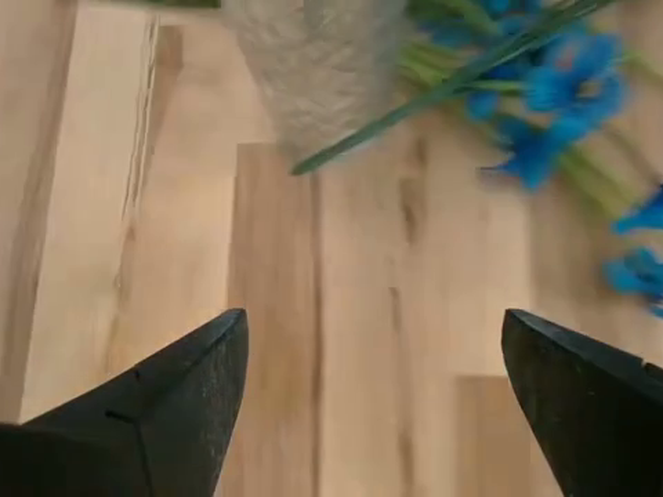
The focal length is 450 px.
Ranking point (321, 89) and point (489, 436) by depth, the farther comes out as point (321, 89).
From the viewpoint of this photo, point (452, 305) is 7.4 inches away.
Measured from the camera, point (623, 90) is 7.8 inches away.
The camera's distance to point (641, 319) comes out to 7.1 inches.
From the viewpoint of this photo, point (467, 231) is 7.6 inches away.
